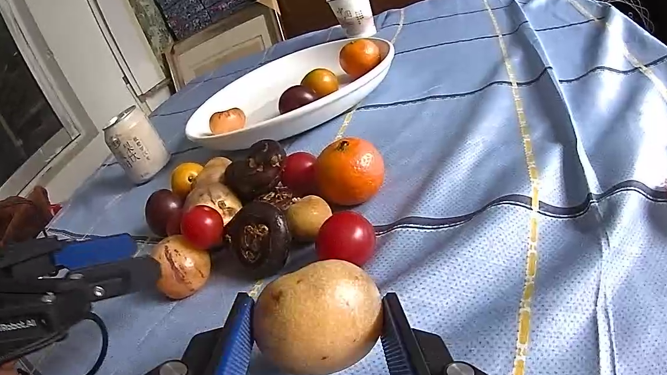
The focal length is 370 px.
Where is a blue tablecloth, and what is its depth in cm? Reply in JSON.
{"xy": [582, 174], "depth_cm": 16.9}
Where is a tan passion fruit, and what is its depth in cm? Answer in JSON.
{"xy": [318, 317], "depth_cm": 10.7}
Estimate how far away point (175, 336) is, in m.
0.197
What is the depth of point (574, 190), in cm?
16.8
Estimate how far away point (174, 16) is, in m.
1.603
